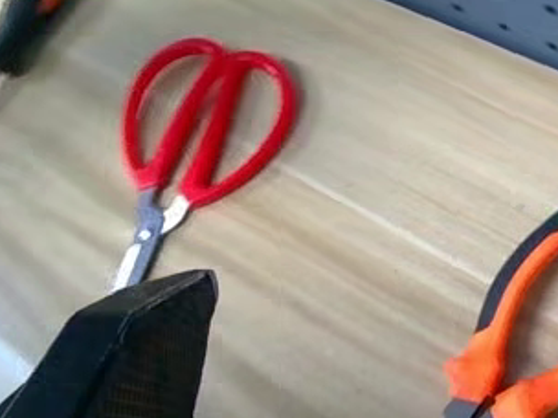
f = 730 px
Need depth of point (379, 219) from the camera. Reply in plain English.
The depth is 314 mm.

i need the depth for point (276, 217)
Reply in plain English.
The camera is 333 mm from point (276, 217).

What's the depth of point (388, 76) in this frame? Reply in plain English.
About 339 mm.

